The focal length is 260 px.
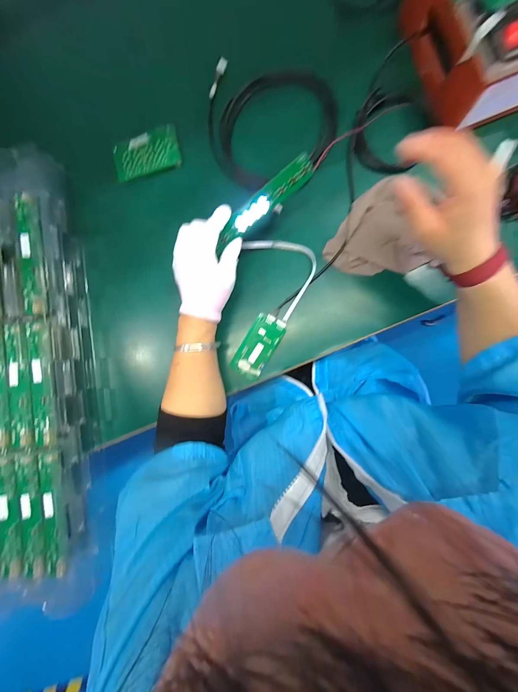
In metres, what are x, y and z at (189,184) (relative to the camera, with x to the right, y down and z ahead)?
(-0.112, -0.260, 0.422)

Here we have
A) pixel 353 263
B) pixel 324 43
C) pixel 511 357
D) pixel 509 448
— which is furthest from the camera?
pixel 324 43

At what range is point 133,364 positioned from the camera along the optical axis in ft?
1.490

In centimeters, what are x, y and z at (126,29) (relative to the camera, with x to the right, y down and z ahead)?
(-27.3, -65.0, 53.7)

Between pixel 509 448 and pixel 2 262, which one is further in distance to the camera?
pixel 2 262

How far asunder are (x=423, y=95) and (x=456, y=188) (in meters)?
0.256

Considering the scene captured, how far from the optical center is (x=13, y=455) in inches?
15.09

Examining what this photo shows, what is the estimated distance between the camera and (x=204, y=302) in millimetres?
341

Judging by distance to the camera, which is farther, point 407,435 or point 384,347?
point 384,347

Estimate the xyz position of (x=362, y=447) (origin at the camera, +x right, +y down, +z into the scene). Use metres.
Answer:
(0.098, 0.095, 0.247)

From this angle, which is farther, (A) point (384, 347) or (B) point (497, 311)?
(A) point (384, 347)

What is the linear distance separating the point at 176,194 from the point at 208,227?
0.535 feet

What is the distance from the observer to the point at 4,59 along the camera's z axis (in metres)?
0.504

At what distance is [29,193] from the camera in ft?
1.248

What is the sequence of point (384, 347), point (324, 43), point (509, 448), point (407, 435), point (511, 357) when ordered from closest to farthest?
point (509, 448), point (407, 435), point (511, 357), point (384, 347), point (324, 43)

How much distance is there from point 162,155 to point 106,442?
46.6 cm

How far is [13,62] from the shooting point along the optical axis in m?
0.506

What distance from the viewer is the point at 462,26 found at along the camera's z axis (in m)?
0.298

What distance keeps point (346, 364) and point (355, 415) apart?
0.225m

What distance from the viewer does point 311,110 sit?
15.48 inches

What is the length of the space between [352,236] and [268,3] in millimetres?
607

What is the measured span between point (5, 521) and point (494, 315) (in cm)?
70.7

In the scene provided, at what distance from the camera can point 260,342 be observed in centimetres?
39.6
